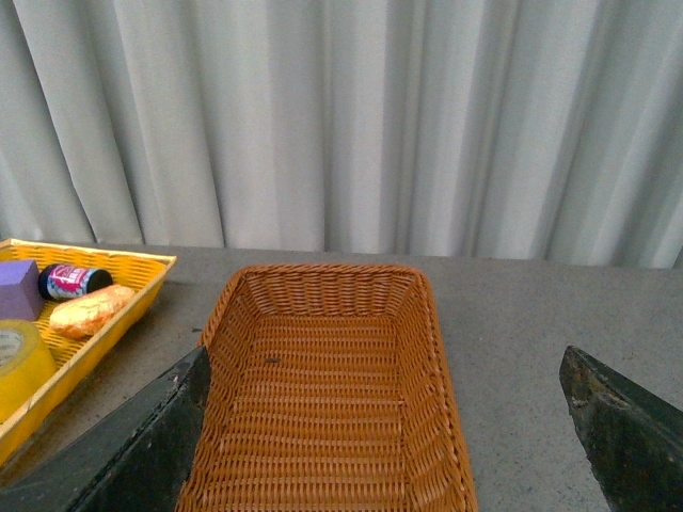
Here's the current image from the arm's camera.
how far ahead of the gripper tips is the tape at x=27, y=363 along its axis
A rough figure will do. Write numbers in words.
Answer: eight inches
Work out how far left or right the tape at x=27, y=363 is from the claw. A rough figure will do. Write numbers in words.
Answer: twelve inches left
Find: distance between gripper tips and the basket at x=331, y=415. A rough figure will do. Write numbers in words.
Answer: thirteen inches
